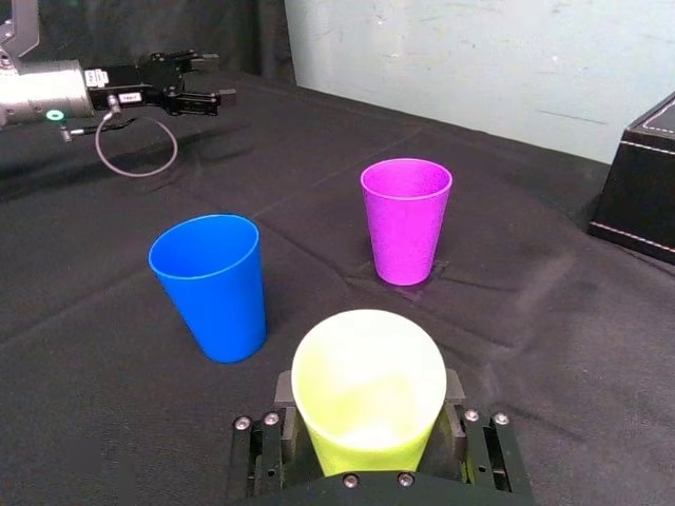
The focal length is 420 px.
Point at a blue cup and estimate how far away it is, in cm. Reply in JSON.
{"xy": [205, 260], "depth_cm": 27.6}
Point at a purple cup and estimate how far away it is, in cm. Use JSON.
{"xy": [406, 190], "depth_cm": 32.9}
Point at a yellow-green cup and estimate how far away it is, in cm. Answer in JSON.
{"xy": [369, 371], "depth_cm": 18.5}
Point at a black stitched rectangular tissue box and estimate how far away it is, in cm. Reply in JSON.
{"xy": [634, 216], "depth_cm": 32.9}
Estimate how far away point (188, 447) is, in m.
0.228
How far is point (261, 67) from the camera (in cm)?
105.3
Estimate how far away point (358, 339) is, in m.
0.179
